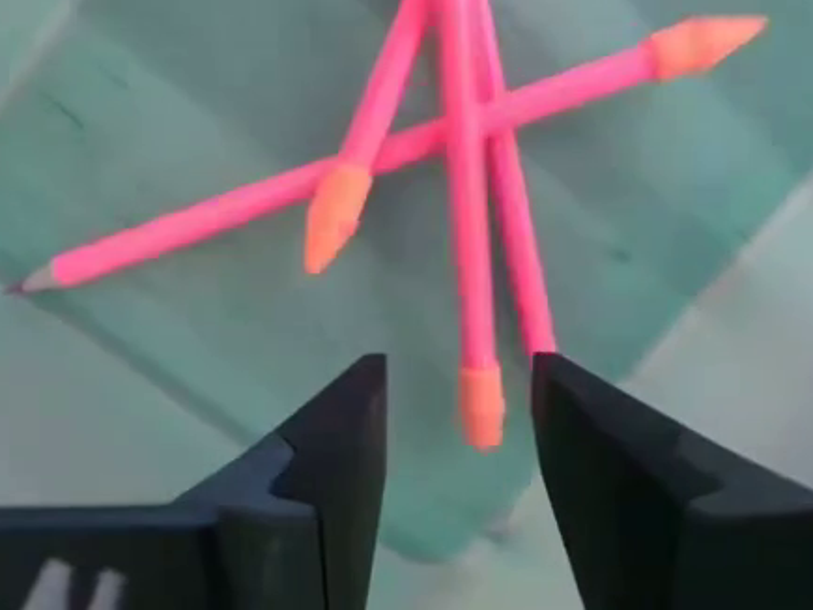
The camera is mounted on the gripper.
<question>For this frame, decide whether the end effector is aligned with the salmon-pink pencil near 690,45 to within 5 cm. True or false?</question>
<answer>False.</answer>
<question>For this frame, decide whether the end effector is aligned with the pink pencil near 533,304 to within 4 cm. True or false?</question>
<answer>True.</answer>
<question>For this frame, decide whether the end effector is aligned with the light green-teal bin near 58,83 to within 5 cm. True or false?</question>
<answer>False.</answer>
<question>how far forward along the gripper's axis is the salmon-pink pencil near 690,45 relative to the finger tips
Use cm.</question>
<answer>5.6 cm from the fingertips.</answer>
<question>depth from camera for the light green-teal bin
Use cm.</question>
<answer>14.2 cm, roughly.</answer>
<question>how far is the pink pencil near 533,304 in front of gripper along the direction its pointing
Use cm.</question>
<answer>About 5.1 cm.</answer>
